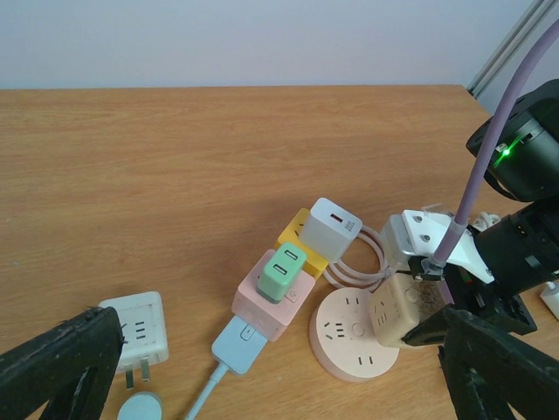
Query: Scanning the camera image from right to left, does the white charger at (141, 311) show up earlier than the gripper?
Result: no
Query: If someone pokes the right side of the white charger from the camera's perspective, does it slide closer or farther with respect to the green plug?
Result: farther
